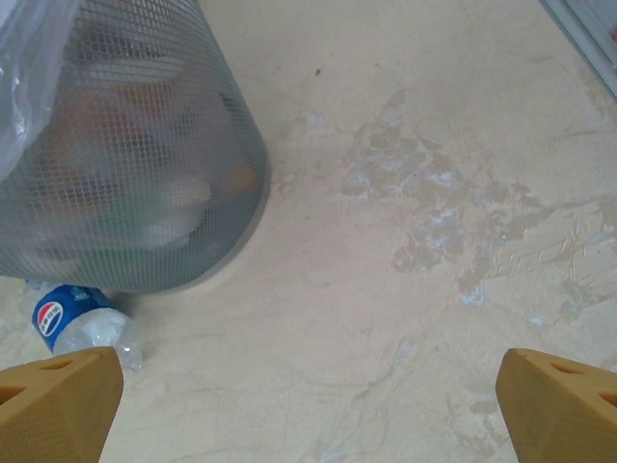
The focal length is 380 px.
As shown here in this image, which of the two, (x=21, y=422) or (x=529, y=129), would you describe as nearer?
(x=21, y=422)

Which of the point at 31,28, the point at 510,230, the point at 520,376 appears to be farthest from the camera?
the point at 510,230

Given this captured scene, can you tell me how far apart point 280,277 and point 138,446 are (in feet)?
0.60

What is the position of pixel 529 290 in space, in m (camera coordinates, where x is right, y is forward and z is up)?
(0.170, 0.286, -0.047)

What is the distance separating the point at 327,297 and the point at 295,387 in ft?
0.25

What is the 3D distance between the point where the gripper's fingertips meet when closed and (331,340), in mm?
221

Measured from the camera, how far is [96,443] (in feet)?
0.28

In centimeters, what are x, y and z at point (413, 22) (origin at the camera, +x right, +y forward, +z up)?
(10.8, 38.1, 20.9)

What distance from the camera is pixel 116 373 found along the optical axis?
93 millimetres

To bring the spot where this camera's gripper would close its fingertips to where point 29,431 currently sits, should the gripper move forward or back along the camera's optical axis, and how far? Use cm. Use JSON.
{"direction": "back", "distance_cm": 2.8}

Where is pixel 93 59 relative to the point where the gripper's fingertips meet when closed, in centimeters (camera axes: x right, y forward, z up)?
(-8.3, 5.2, 10.0)

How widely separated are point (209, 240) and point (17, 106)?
182 millimetres

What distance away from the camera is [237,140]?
28.6 centimetres

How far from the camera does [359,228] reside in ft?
1.08

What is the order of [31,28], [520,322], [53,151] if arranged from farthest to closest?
[520,322] → [53,151] → [31,28]

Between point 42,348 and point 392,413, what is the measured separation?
327 millimetres

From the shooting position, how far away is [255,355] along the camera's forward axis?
1.036 feet

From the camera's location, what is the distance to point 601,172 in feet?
0.99

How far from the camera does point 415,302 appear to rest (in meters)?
0.30

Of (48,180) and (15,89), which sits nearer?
(15,89)

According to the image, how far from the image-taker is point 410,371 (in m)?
0.29

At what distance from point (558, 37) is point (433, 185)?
18.4 cm

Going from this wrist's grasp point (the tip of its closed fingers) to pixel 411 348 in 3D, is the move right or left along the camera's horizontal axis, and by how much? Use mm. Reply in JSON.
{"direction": "right", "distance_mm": 80}

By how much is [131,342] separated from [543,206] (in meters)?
0.35

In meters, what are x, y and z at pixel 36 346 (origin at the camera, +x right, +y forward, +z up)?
(-0.260, 0.362, -0.113)

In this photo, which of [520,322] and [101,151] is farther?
[520,322]

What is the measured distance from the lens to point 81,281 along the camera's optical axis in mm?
264
